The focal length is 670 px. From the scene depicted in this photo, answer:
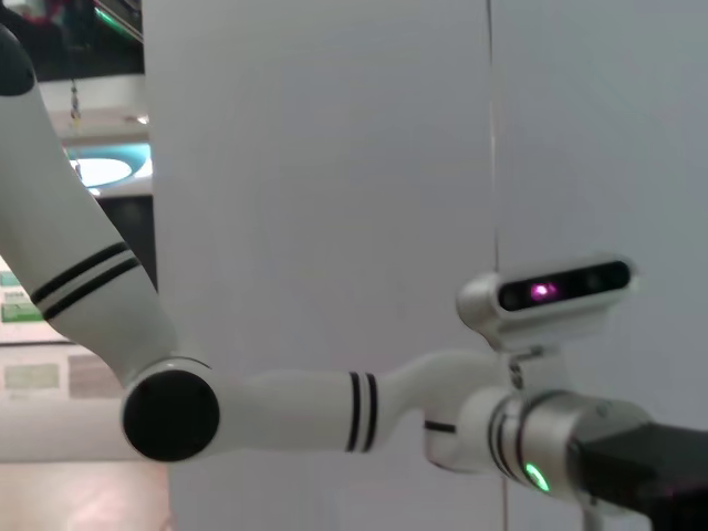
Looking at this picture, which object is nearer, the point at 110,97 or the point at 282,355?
the point at 282,355

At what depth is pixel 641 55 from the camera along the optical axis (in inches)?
26.56

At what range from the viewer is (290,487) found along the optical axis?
2.396ft

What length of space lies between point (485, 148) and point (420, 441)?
12.42 inches

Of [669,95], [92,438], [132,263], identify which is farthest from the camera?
[92,438]

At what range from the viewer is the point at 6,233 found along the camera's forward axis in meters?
0.414

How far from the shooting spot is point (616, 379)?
69.1cm

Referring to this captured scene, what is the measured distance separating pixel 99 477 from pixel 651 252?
3.316 meters

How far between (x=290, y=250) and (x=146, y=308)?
283 mm

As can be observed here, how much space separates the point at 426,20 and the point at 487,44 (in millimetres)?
68

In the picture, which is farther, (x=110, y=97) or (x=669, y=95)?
(x=110, y=97)

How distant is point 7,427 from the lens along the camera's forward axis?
4.136m

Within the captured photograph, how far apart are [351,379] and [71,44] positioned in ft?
14.668

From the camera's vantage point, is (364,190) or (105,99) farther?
(105,99)

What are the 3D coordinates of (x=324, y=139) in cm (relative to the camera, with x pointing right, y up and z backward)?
(-3.9, 13.6, -71.1)

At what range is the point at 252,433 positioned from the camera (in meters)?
0.457

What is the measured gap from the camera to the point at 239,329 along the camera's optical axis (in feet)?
2.389

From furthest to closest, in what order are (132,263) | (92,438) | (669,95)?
(92,438), (669,95), (132,263)

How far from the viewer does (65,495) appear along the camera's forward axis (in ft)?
10.585

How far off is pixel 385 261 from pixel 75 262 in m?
0.351

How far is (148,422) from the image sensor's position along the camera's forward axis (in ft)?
1.406

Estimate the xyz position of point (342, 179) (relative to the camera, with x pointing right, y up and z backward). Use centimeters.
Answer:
(-2.1, 9.4, -71.0)

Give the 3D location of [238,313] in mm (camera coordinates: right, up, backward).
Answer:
(-134, -50, -728)
